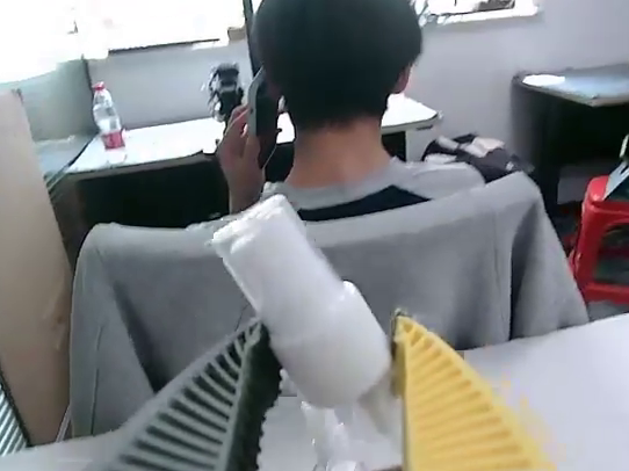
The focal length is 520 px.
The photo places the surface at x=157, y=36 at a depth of two hundred twelve centimetres.
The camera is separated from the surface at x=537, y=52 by two hundred twenty-one centimetres.
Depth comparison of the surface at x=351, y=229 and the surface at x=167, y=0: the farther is the surface at x=167, y=0.
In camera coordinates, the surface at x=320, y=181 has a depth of sixty centimetres.
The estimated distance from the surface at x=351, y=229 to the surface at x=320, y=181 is nine centimetres.
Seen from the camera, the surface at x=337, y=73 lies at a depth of fifty-four centimetres.
